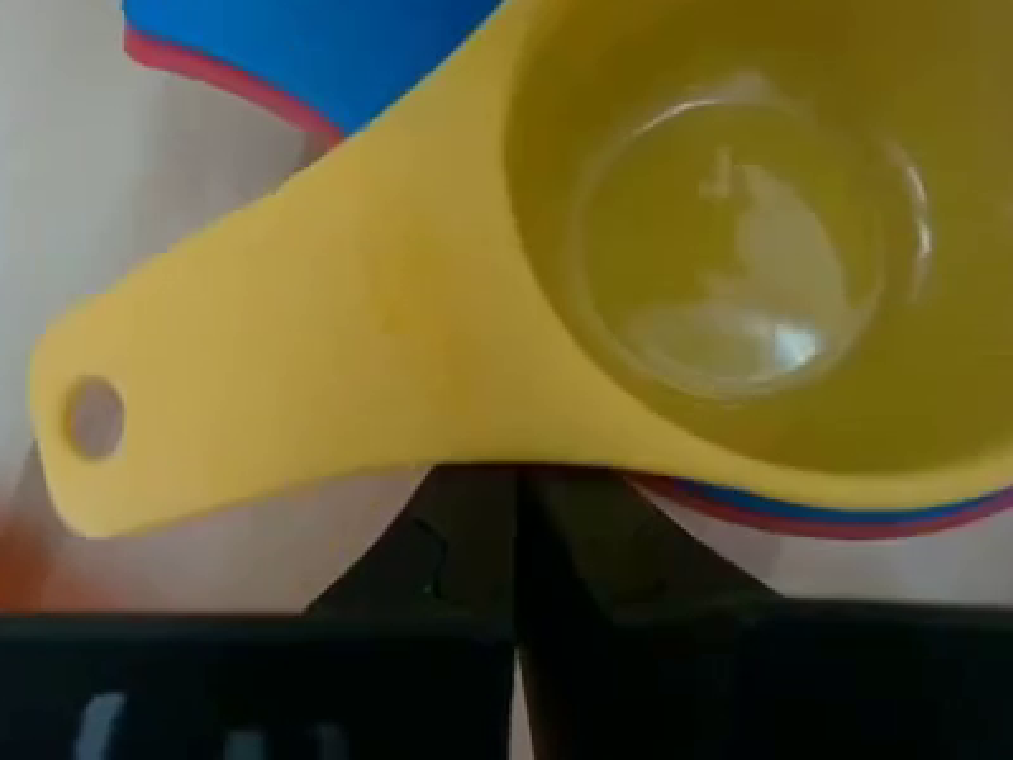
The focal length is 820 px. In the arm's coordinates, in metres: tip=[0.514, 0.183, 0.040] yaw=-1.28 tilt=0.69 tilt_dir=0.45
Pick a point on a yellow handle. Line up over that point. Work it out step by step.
Yellow handle: at (436, 391)
Spot straight below the gripper: (506, 451)
Error right in the image ≈ -0.006 m
Error up in the image ≈ 0.003 m
Image right, in the arm's axes = (cos(yaw), sin(yaw)) = (cos(-1.28), sin(-1.28)) = (0.287, -0.958)
Image up, in the arm's axes = (-sin(yaw), cos(yaw)) = (0.958, 0.287)
Move = error right · image right + error up · image up = -0.006 · (0.287, -0.958) + 0.003 · (0.958, 0.287) = (0.001, 0.007) m
Target = tip + move = (0.514, 0.183) + (0.001, 0.007) = (0.515, 0.190) m
Length of the move = √(0.001² + 0.007²) = 0.007 m
Lined up before the move (within 0.02 m)? 0.007 < 0.02, so yes
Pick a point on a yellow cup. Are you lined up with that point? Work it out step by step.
Yellow cup: at (740, 229)
Spot straight below the gripper: (506, 451)
Error right in the image ≈ 0.038 m
Error up in the image ≈ 0.037 m
Image right, in the arm's axes = (cos(yaw), sin(yaw)) = (cos(-1.28), sin(-1.28)) = (0.287, -0.958)
Image up, in the arm's axes = (-sin(yaw), cos(yaw)) = (0.958, 0.287)
Move = error right · image right + error up · image up = 0.038 · (0.287, -0.958) + 0.037 · (0.958, 0.287) = (0.046, -0.026) m
Target = tip + move = (0.514, 0.183) + (0.046, -0.026) = (0.560, 0.157) m
Length of the move = √(0.046² + (-0.026)²) = 0.053 m
Lined up (within 0.02 m)? 0.053 ≥ 0.02, so no
